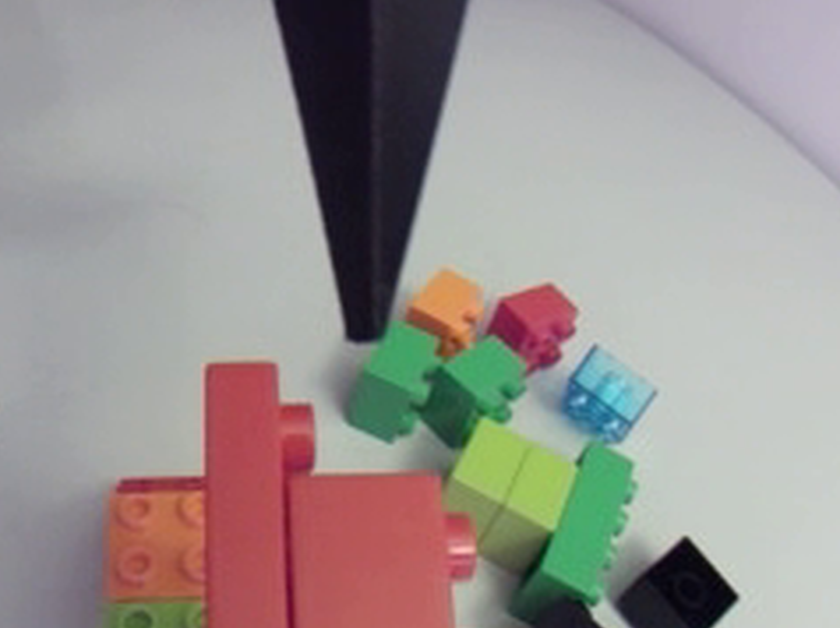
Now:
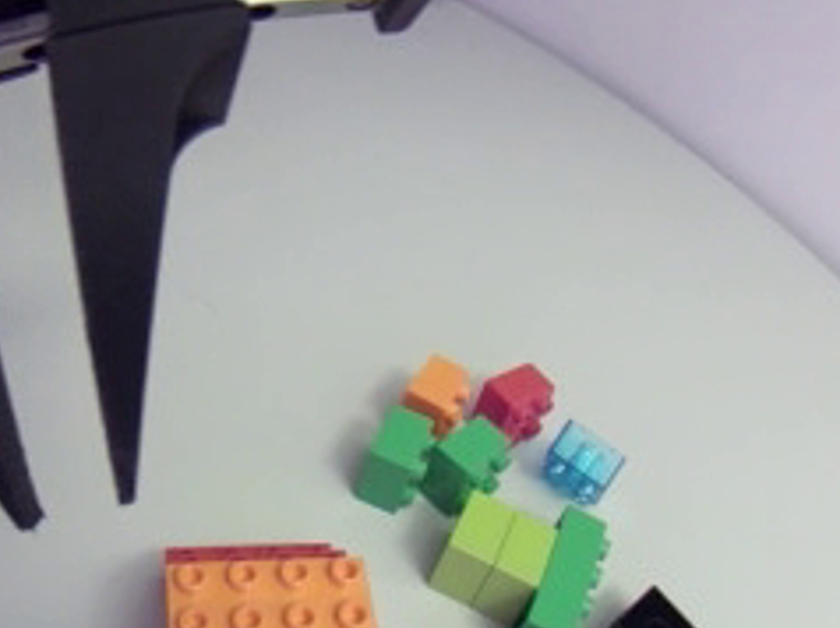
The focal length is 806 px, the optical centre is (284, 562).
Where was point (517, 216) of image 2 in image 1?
[540, 133]
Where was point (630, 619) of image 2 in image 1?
[657, 573]
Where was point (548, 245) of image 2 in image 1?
[574, 163]
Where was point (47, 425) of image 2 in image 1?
[8, 343]
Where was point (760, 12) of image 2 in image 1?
out of view
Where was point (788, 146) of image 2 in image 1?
[832, 80]
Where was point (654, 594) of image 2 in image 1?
[686, 546]
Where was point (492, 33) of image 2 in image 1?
out of view
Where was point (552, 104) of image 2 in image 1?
[581, 25]
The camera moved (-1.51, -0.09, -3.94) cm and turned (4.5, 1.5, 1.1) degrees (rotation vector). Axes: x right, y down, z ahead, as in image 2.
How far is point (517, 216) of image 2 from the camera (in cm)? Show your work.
Match in image 1: (540, 133)
Lens distortion: too large to triangulate
Estimated depth ≈ 49.4 cm
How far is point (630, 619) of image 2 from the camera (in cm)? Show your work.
Match in image 1: (657, 573)
Lens distortion: too large to triangulate
Estimated depth ≈ 30.2 cm
